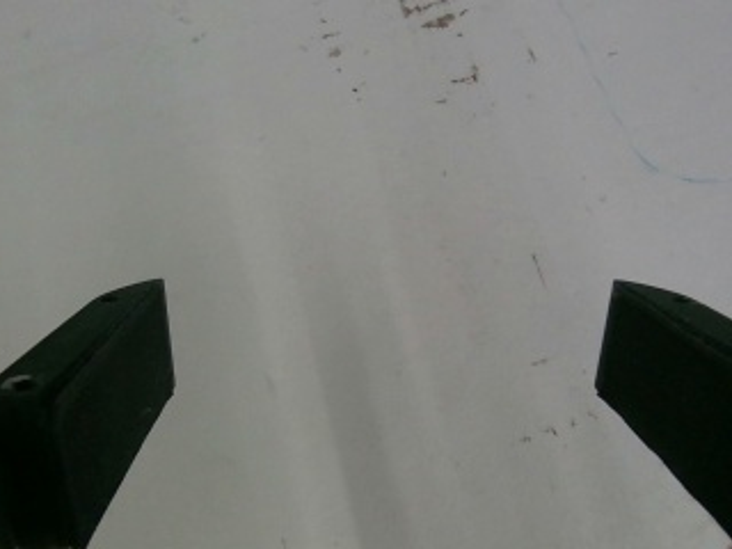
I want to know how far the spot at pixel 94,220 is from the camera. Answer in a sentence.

By my estimate, the spot at pixel 94,220 is 21.7 centimeters from the camera.

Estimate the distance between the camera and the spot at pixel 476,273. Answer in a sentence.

Looking through the camera, the spot at pixel 476,273 is about 21.9 centimeters away.

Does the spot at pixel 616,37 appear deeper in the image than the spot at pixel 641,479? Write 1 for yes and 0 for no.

1

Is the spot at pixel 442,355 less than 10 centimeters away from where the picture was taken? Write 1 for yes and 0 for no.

0

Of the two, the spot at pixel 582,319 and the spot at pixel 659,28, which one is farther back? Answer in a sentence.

Measured from the camera, the farther of the spot at pixel 582,319 and the spot at pixel 659,28 is the spot at pixel 659,28.

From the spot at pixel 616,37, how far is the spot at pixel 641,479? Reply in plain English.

Straight-line distance, the spot at pixel 616,37 to the spot at pixel 641,479: 20.3 centimeters.

